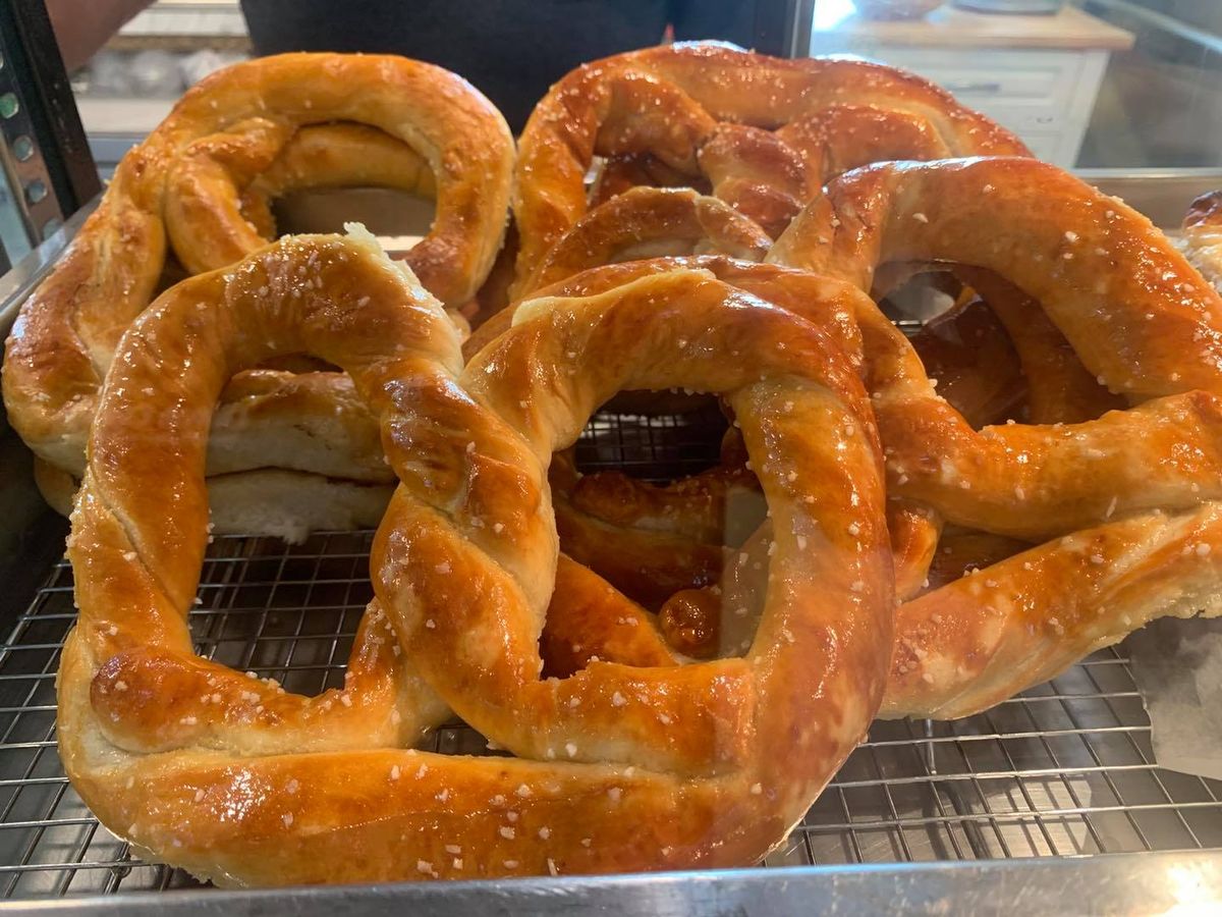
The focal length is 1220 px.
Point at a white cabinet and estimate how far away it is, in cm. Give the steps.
Location: (1018, 90)
Endpoints: (879, 48), (1092, 109)
Size in the image = √((1092 - 879)² + (109 - 48)²) = 222 px
True size ≈ 28.0 cm
Distance from the camera = focal length × true size / size in the image = 1220 × 28.0 / 222 = 153.9 cm
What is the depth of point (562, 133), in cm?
74.0
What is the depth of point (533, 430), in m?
0.537
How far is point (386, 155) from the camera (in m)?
0.745
